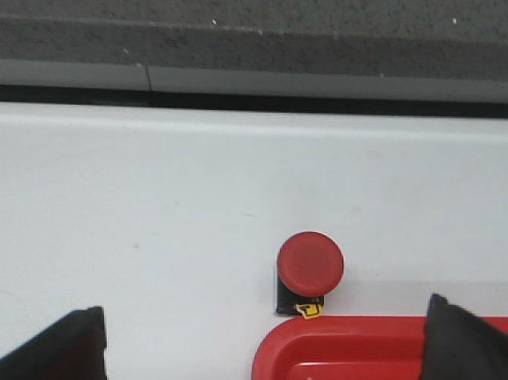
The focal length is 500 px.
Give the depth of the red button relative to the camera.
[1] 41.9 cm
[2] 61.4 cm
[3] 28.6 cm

3

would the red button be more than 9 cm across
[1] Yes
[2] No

2

